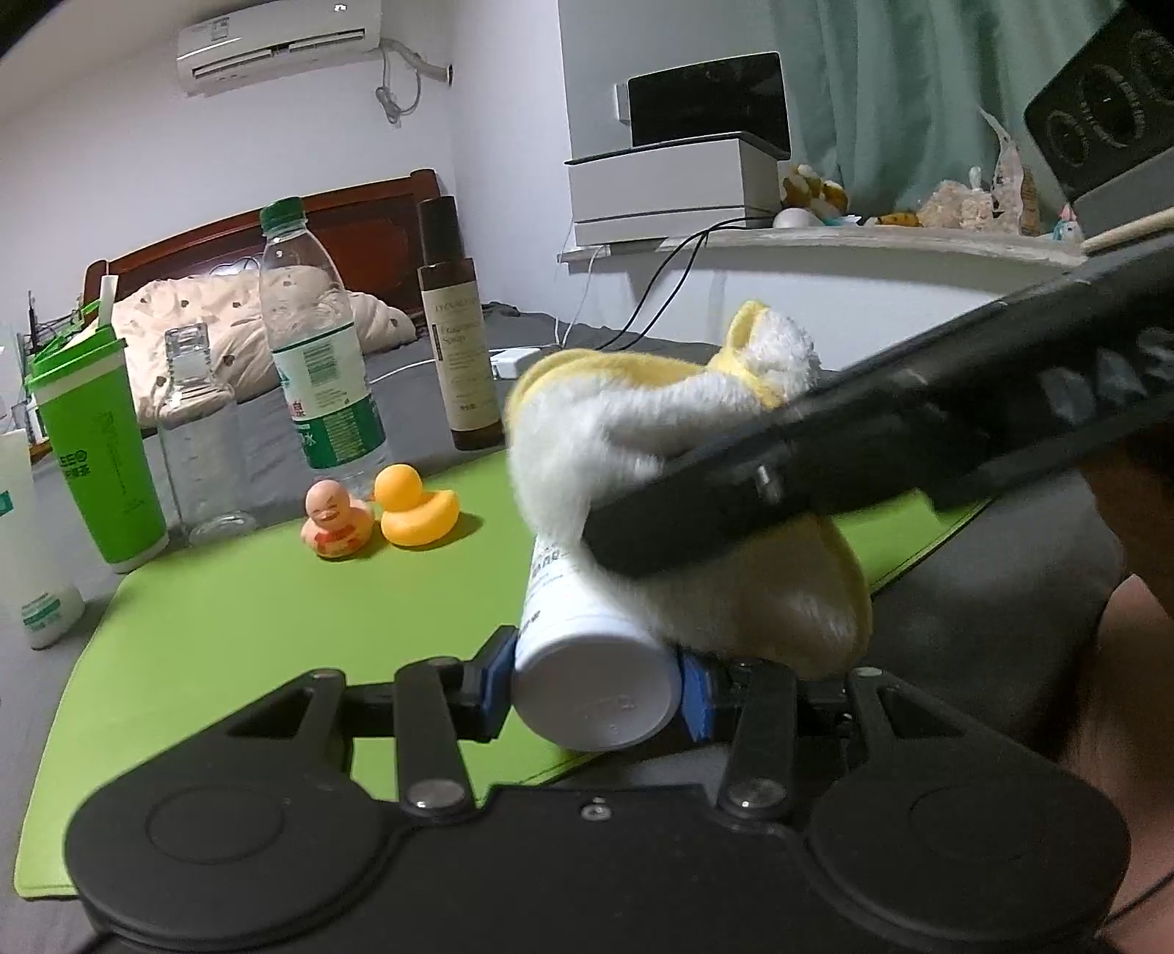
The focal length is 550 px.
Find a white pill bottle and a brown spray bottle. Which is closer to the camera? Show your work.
White pill bottle: at (587, 660), depth ≈ 12.0 cm
Brown spray bottle: at (459, 331), depth ≈ 38.3 cm
Compare the depths: 12.0 < 38.3
Closer to the camera: white pill bottle
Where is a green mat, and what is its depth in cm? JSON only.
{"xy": [235, 631], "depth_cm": 21.8}
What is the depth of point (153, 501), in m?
0.308
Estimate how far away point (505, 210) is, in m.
1.355
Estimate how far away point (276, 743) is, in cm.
6.3
